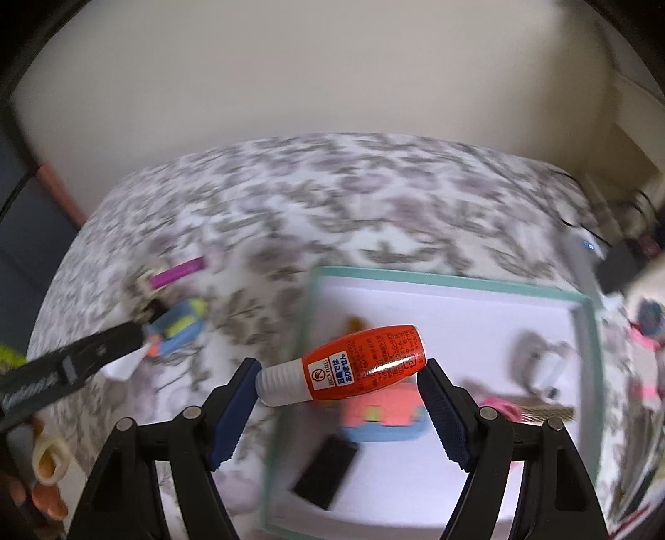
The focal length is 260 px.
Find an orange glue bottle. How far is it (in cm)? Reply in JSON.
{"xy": [365, 360], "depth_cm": 10.0}
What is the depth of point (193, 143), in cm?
49.2
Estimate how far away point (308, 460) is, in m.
0.17
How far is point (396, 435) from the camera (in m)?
0.15
